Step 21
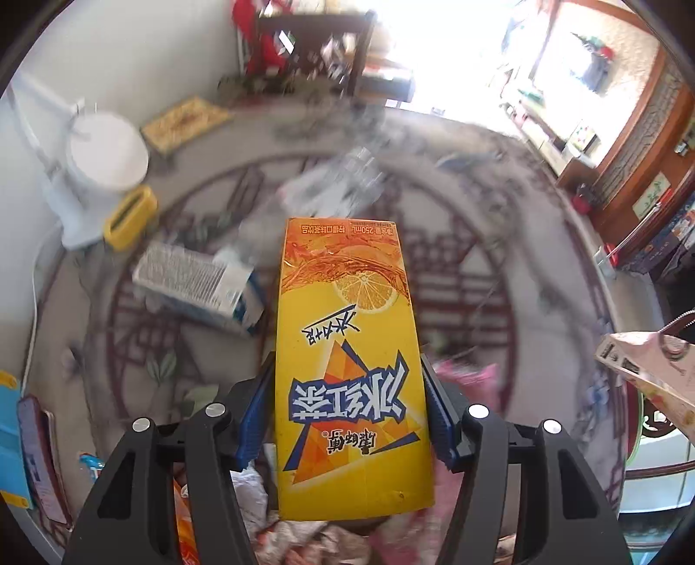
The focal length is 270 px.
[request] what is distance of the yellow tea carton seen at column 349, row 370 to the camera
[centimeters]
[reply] 9.5 cm, roughly.
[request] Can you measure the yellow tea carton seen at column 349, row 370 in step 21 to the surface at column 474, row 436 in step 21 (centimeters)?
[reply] Somewhere around 5.0 cm.
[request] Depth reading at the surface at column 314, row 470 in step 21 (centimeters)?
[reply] About 7.6 cm.
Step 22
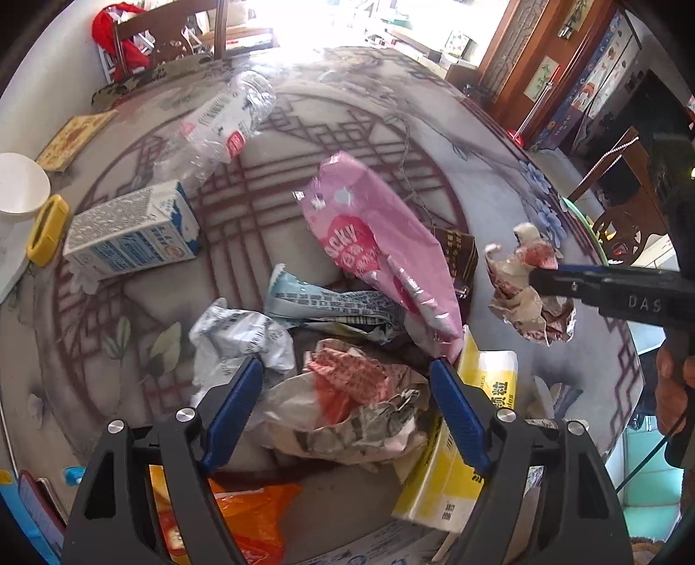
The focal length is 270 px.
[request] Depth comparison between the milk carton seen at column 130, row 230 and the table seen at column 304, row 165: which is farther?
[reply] The table lies farther out.
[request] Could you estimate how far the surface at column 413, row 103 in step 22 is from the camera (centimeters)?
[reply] Roughly 31.5 cm.
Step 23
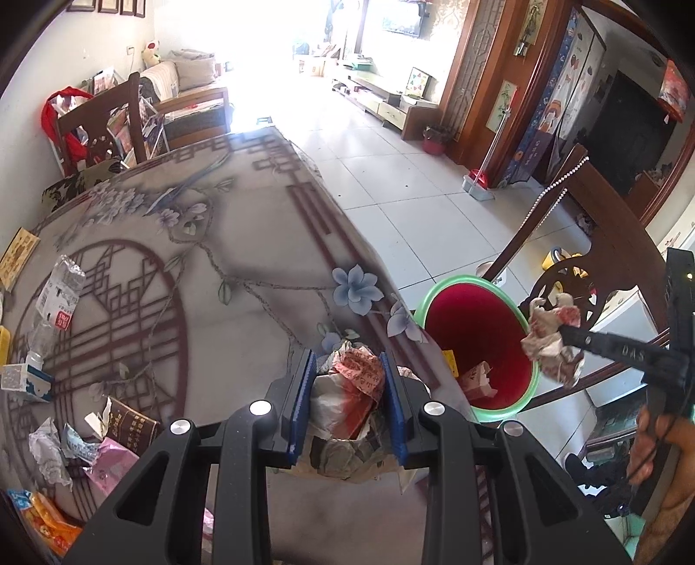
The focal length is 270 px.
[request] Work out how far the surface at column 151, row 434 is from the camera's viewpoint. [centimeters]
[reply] 16.4 cm from the camera.
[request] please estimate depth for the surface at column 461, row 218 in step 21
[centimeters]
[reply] The surface at column 461, row 218 in step 21 sits about 29.4 cm away.
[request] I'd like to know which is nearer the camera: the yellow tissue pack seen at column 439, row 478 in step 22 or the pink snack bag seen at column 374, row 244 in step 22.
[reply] The yellow tissue pack, I think.
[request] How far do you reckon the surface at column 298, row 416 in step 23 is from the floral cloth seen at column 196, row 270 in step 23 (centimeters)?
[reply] Roughly 27.7 cm in a straight line.
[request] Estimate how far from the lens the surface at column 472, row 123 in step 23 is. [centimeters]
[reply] Around 171.9 cm.
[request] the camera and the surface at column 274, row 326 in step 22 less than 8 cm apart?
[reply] nope
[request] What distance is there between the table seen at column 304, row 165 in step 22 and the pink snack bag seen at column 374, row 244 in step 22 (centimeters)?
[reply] Roughly 12.6 cm.
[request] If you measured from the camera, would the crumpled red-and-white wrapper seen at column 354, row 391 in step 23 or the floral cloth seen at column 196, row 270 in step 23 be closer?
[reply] The crumpled red-and-white wrapper is closer.
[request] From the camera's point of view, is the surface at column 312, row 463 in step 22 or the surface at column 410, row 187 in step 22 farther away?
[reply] The surface at column 410, row 187 in step 22.
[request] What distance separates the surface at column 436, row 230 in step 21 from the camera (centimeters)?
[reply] Around 27.9 cm.
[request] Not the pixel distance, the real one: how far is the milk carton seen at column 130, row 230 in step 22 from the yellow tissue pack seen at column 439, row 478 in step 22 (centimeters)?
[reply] The distance is about 22.8 cm.
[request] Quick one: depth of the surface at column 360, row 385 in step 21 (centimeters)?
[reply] Its depth is about 9.3 cm.
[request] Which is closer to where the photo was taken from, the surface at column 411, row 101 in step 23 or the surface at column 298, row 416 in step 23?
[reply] The closer one is the surface at column 298, row 416 in step 23.
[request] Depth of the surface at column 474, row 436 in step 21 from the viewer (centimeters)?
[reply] Looks like 6.9 cm.
